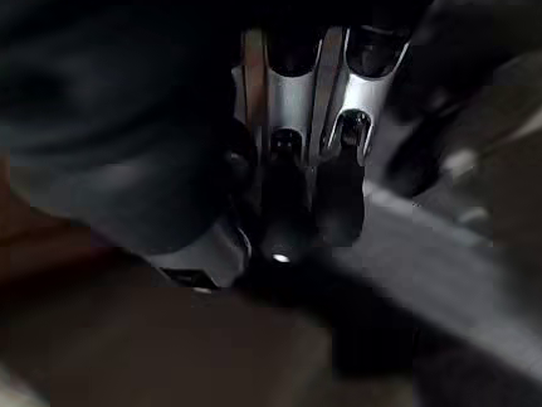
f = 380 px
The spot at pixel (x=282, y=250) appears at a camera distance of 9.9 centimeters.
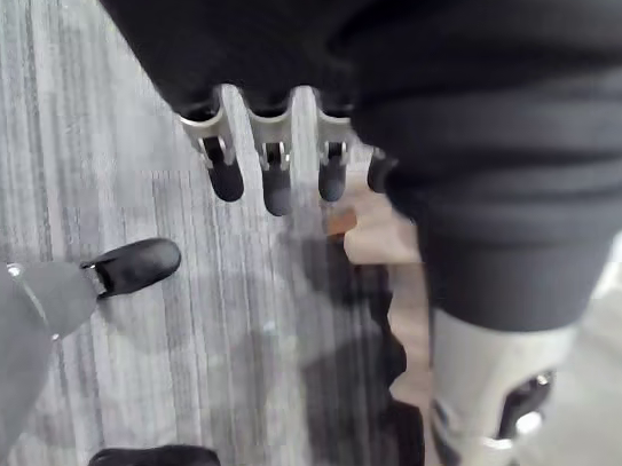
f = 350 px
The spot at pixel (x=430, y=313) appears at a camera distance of 7.3 centimeters.
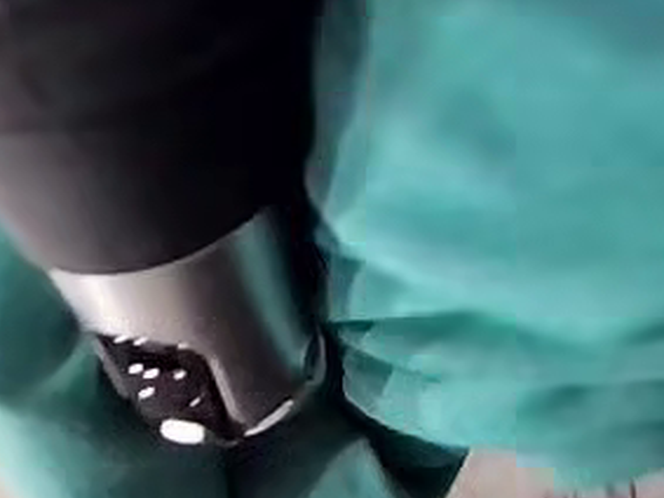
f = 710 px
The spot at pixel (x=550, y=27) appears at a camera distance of 4.5 centimeters.
